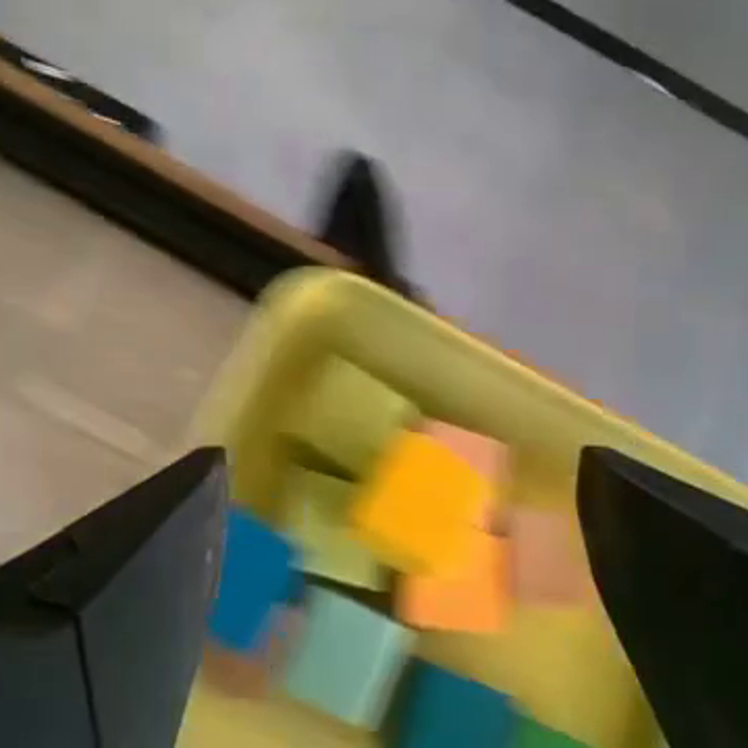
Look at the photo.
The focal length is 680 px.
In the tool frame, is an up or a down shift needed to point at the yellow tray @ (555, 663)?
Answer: Down
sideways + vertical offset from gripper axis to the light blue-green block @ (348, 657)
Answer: Left 0.3 in, down 3.4 in
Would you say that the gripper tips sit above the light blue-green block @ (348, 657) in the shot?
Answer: Yes
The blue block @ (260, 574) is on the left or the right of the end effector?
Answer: Left
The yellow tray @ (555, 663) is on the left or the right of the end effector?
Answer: Right
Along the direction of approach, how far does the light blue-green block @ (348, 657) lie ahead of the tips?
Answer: 2.1 in
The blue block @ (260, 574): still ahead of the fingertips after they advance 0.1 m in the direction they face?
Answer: No
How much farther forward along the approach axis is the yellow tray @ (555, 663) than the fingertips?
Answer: 3.3 in
